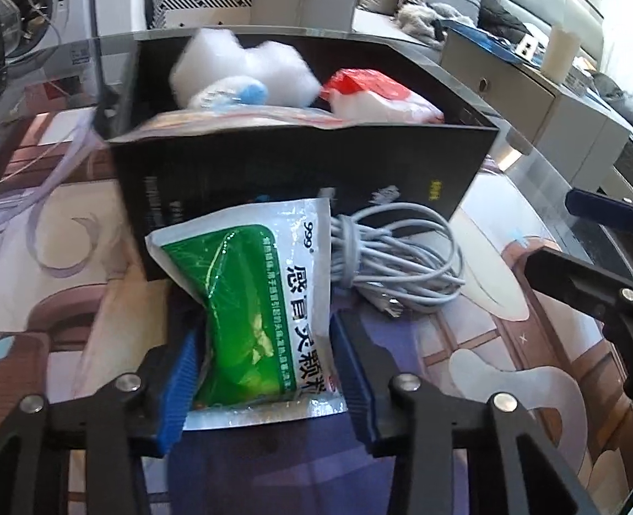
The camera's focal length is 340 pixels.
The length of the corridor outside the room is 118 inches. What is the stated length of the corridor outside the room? 118 inches
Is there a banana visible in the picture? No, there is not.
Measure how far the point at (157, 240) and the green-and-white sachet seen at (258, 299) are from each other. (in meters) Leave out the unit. 0.040
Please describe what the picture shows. A green and white sachet with Chinese text sits between dark gripper jaws, in front of a coiled light grey cable and an open black box containing several packaged items.
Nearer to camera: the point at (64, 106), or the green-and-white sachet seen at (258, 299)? green-and-white sachet seen at (258, 299)
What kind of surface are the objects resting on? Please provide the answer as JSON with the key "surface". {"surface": "a table with a colourful illustrated covering"}
